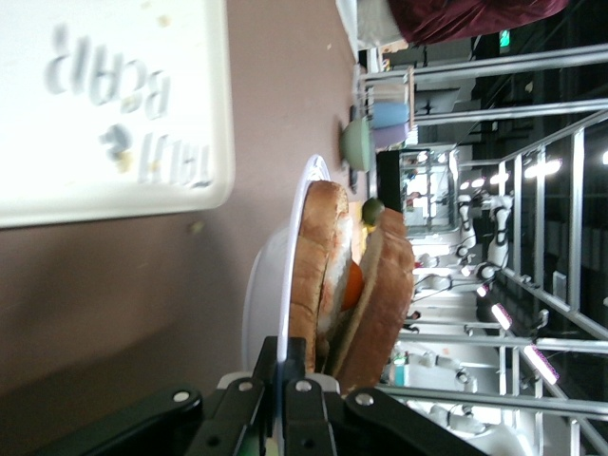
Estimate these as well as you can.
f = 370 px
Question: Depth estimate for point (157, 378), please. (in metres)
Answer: 0.215 metres

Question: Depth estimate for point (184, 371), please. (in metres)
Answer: 0.241 metres

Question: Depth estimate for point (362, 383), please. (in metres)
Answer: 0.177 metres

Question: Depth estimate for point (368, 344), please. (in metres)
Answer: 0.181 metres

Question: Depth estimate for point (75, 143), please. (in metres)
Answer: 0.163 metres

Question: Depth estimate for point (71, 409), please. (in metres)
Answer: 0.162 metres

